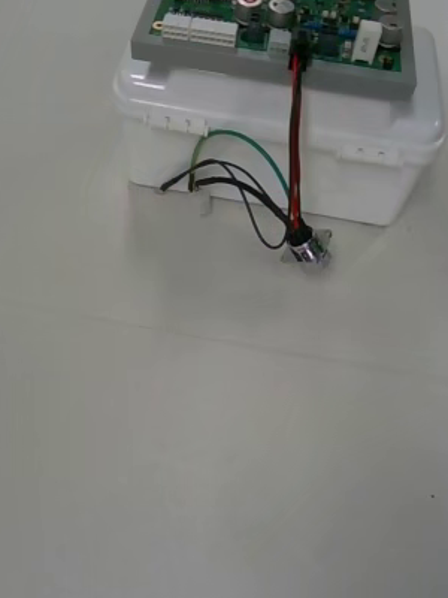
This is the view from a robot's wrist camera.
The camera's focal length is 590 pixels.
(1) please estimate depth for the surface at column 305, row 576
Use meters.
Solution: 0.359 m, roughly.
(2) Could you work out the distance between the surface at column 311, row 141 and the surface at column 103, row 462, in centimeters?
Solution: About 26.9 cm apart.
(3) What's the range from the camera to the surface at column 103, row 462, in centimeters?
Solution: 38.5 cm or so.
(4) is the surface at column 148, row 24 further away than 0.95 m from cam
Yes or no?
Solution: No.
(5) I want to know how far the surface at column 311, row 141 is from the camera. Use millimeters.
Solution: Its depth is about 430 mm.
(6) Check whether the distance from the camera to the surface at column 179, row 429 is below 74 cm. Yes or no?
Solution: Yes.
